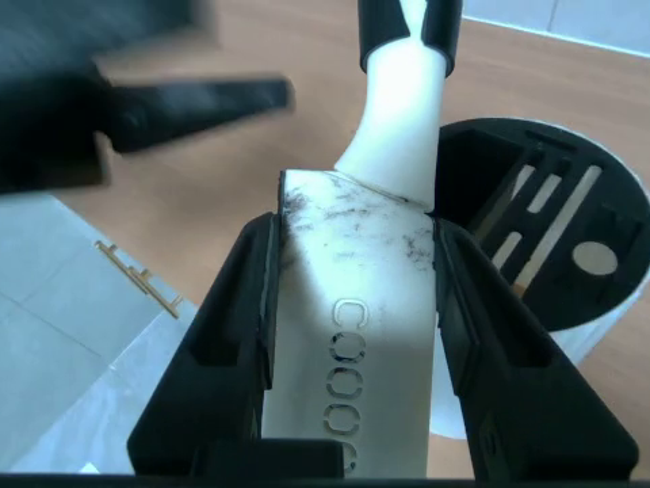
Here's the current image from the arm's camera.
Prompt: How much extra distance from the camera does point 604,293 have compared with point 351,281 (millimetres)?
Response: about 43 millimetres

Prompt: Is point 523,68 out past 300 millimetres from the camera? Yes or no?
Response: yes

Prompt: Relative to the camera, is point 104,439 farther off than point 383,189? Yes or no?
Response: yes

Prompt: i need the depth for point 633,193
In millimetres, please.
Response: about 230 millimetres

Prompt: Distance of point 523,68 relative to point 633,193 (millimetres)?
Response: about 453 millimetres

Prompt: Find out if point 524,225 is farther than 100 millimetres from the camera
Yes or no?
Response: yes

